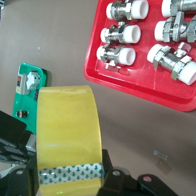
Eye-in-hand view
The photo places the point at (195, 98) at a depth of 326 millimetres.
Measured from the camera, the point at (181, 102) is 346 millimetres away.
From the camera, the point at (133, 51) is more distant than the tape @ (68, 126) by 290 millimetres.
The tape @ (68, 126) and the point at (181, 102) sit about 284 millimetres from each other.
